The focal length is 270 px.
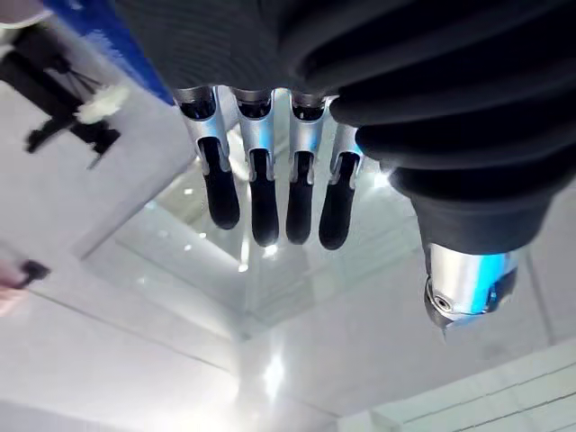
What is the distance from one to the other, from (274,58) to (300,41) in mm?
12

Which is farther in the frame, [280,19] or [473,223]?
[473,223]

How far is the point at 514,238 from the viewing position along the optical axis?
0.124 m

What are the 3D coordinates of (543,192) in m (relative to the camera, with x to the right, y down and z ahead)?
(0.081, -0.011, 0.088)

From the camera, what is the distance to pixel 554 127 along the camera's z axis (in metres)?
0.064

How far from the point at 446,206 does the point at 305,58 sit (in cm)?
7.5

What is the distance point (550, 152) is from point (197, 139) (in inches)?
4.83

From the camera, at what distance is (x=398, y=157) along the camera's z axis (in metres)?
0.079

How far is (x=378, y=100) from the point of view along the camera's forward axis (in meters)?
0.063

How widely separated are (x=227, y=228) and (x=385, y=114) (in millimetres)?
103

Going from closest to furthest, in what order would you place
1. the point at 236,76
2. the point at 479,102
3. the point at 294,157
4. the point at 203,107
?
the point at 479,102, the point at 236,76, the point at 203,107, the point at 294,157

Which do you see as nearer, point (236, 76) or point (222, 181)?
point (236, 76)

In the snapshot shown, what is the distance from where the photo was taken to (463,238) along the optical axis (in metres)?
0.131

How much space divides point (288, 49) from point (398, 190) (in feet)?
0.230

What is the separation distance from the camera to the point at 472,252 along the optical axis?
0.139 meters

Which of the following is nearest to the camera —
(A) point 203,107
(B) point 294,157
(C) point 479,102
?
(C) point 479,102

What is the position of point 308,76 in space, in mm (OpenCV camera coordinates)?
(3, -36, 66)

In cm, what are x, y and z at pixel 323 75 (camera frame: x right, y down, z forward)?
(0.6, -3.4, 6.2)

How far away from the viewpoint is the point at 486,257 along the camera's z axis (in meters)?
0.143

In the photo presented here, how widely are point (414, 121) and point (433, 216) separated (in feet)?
0.234

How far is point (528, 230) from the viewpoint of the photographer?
0.124 meters

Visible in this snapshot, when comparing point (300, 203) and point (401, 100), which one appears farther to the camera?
point (300, 203)

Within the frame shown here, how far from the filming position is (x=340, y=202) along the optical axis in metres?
0.133
